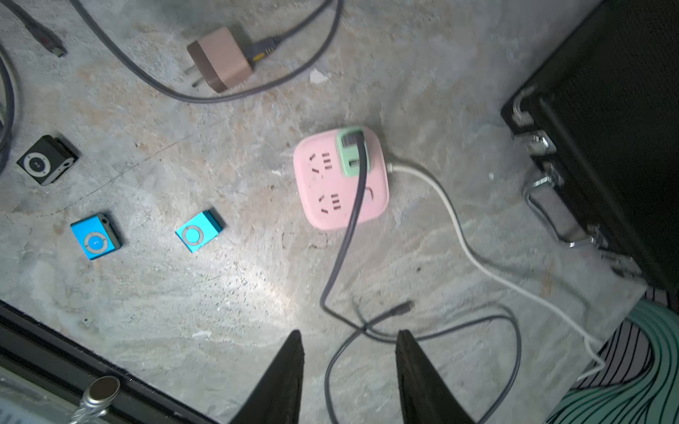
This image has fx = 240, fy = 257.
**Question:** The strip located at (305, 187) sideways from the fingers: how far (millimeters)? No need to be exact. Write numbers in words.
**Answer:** forty-five millimetres left

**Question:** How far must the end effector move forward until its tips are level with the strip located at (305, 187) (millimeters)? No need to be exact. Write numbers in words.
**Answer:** one hundred seventy-six millimetres

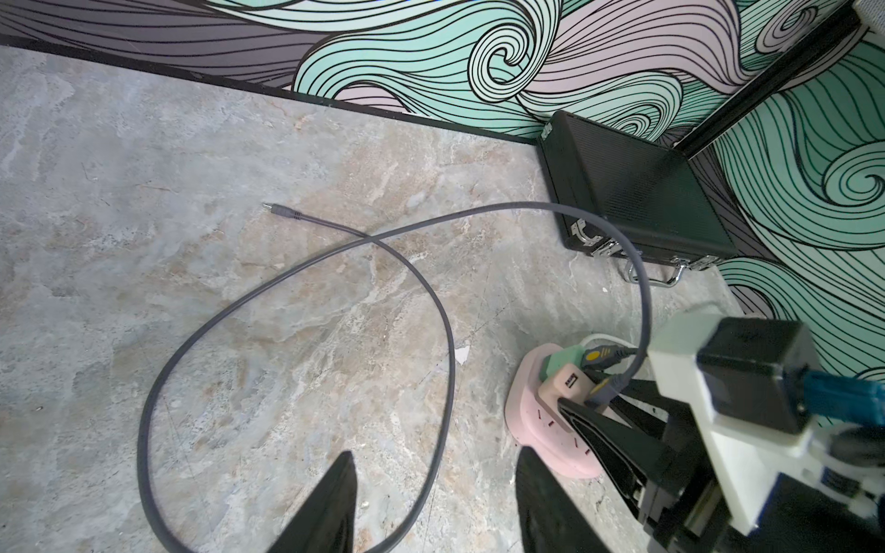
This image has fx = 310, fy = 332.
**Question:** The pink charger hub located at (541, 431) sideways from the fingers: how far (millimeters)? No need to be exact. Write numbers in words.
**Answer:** ninety-four millimetres right

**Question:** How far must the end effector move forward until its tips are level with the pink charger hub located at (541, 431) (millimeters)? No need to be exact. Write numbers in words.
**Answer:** one hundred twenty-nine millimetres

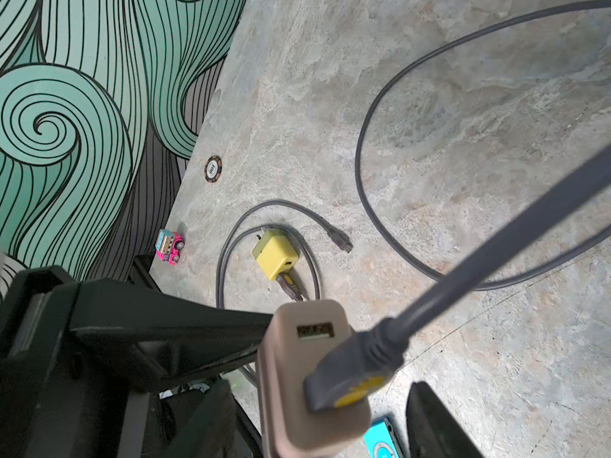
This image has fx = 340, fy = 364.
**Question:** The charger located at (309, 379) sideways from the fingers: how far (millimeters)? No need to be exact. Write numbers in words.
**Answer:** two millimetres left

